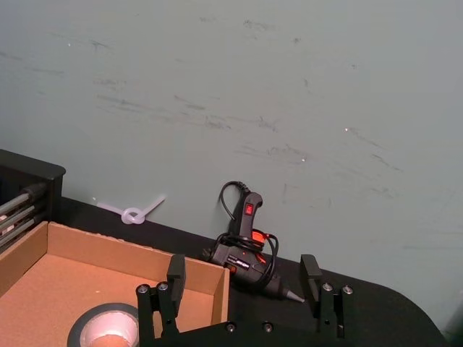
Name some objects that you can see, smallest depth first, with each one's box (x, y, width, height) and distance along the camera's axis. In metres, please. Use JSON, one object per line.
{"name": "black tape roll", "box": [67, 303, 72, 44], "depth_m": 0.219}
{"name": "black metal rod device", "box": [0, 150, 66, 103], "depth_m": 0.268}
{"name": "cardboard box", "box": [0, 222, 229, 125], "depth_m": 0.284}
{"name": "black glue gun", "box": [203, 181, 101, 121], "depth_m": 0.331}
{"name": "white plastic clip", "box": [96, 194, 70, 30], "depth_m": 0.391}

